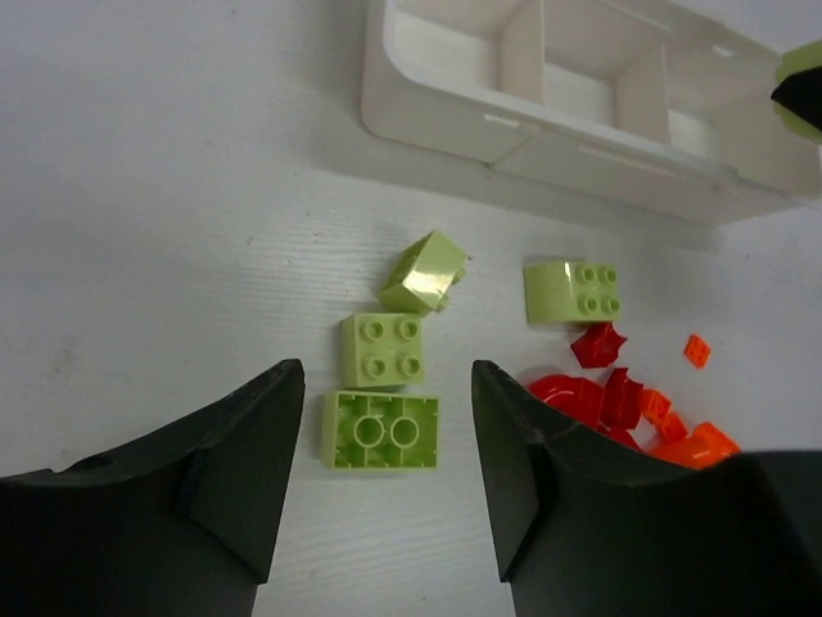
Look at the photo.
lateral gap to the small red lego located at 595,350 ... right 10 cm
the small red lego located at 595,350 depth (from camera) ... 27 cm
